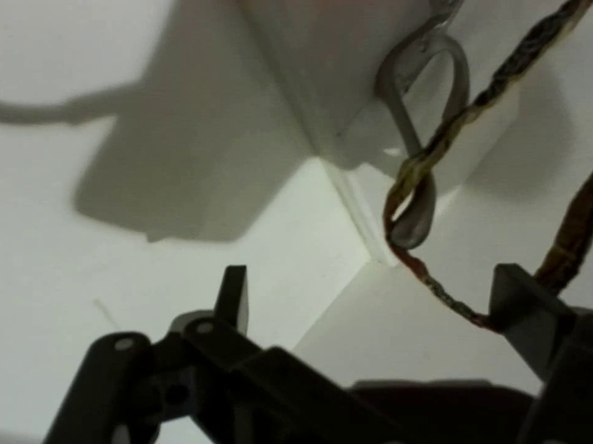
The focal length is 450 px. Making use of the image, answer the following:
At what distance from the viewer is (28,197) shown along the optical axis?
0.435 feet

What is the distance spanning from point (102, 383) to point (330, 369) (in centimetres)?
18.8

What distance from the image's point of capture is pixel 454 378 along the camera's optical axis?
24.3 cm

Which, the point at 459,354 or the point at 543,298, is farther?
the point at 459,354

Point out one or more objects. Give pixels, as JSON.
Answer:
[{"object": "brown strap", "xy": [515, 64]}]

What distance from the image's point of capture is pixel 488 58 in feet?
0.792

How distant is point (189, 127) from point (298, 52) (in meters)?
0.046

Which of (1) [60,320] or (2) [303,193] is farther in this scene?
(2) [303,193]

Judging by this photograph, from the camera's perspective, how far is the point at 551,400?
0.081 meters

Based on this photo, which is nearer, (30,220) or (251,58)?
(30,220)

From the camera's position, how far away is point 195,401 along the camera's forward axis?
0.382ft

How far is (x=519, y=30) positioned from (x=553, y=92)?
6.5cm

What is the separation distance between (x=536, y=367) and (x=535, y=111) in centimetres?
21.3

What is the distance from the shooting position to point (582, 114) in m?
0.283

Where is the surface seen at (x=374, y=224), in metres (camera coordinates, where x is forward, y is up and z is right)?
(0.249, -0.002, 0.043)

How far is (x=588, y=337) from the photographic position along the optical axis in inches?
4.24

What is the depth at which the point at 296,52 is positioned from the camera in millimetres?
156

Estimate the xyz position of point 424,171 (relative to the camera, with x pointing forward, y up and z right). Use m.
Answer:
(0.157, 0.017, 0.044)
